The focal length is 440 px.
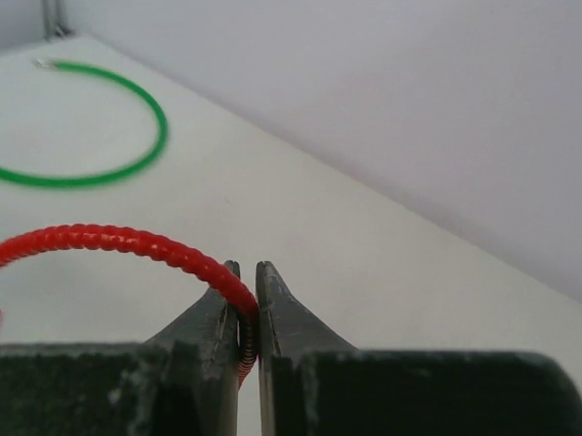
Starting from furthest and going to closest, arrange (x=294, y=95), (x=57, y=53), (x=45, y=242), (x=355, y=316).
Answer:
1. (x=57, y=53)
2. (x=294, y=95)
3. (x=355, y=316)
4. (x=45, y=242)

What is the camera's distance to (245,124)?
0.667 meters

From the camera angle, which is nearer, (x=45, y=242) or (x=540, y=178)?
(x=45, y=242)

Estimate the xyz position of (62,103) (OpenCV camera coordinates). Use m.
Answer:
(-0.319, -0.160, 0.580)

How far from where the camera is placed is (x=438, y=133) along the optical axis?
56.7 centimetres

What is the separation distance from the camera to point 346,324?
443mm

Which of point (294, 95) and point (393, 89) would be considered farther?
point (294, 95)

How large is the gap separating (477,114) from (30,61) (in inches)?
25.13

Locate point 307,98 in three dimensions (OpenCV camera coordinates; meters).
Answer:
(0.022, -0.169, 0.621)

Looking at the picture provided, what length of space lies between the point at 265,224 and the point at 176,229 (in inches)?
4.12

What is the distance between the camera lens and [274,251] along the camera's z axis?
490 millimetres

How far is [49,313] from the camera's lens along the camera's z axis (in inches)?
14.08

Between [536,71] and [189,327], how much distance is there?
0.521 m

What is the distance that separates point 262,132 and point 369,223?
21.6 cm

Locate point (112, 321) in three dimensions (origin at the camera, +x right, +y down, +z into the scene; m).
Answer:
(-0.157, 0.091, 0.370)

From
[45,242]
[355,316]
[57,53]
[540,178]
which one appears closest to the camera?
[45,242]

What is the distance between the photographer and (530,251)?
58.9cm

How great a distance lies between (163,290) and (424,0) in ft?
1.385

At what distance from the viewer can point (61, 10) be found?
2.453 ft

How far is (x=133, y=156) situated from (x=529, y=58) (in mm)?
464

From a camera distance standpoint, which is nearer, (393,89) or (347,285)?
(347,285)

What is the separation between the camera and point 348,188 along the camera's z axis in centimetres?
61.6

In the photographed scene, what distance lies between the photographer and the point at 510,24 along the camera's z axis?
47.8cm
